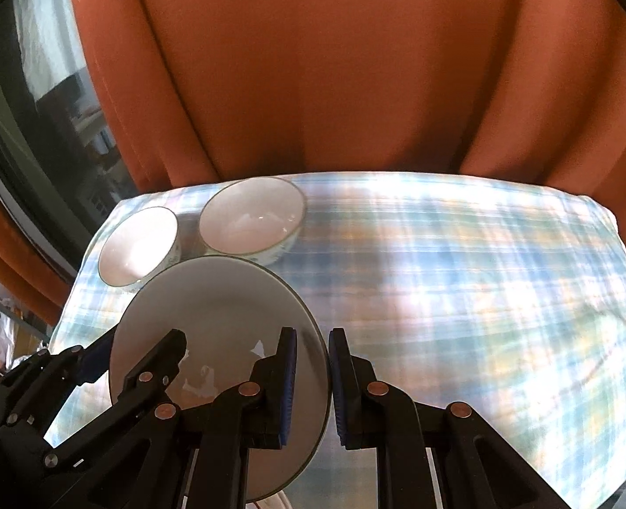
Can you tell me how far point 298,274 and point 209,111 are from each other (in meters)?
0.259

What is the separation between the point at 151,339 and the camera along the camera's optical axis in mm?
128

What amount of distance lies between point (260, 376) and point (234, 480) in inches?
1.69

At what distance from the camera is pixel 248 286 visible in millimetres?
135

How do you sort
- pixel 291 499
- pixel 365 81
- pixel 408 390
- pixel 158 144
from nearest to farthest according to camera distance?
pixel 291 499 < pixel 408 390 < pixel 365 81 < pixel 158 144

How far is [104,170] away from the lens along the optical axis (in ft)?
3.650

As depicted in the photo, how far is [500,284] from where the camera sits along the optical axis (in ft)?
0.948

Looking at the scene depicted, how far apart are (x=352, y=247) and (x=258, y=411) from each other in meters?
0.283

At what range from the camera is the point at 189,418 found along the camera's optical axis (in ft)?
0.201

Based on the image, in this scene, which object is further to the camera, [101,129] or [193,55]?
[101,129]

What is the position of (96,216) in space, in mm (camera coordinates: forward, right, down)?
(1098, -1155, -221)

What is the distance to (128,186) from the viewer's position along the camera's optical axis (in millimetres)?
1384

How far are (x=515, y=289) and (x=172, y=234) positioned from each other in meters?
0.451

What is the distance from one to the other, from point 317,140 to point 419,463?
0.407 metres

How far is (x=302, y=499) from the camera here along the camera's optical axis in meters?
0.169

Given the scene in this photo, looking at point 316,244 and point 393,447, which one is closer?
point 393,447

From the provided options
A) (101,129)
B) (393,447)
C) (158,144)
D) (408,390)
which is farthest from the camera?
(101,129)

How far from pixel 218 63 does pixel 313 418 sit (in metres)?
0.370

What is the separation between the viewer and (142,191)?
1.532 feet

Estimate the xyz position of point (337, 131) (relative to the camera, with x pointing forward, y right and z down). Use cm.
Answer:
(37.3, 3.6, -18.3)

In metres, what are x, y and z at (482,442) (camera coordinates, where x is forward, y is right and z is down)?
(0.048, 0.045, 0.049)

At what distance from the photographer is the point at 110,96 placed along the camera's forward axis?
29.2 cm

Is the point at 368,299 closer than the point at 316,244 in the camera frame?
Yes
